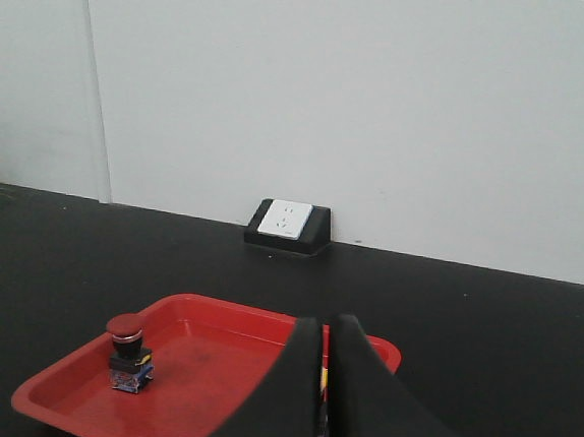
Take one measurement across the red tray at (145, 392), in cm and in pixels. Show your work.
Physical size ≈ 26.5 cm
Endpoints: (76, 435), (275, 313)
Size in pixels = √((275 − 76)² + (435 − 313)²) = 233 px
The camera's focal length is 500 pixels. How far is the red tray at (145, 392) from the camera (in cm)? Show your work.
Depth = focal length × physical size ÷ size in pixels = 500 × 26.5 ÷ 233 = 56.9 cm
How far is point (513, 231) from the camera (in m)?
0.856
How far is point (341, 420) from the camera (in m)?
0.091
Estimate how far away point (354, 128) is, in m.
0.914
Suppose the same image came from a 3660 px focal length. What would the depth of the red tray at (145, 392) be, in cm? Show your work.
Depth = focal length × physical size ÷ size in pixels = 3660 × 26.5 ÷ 233 = 416.3 cm
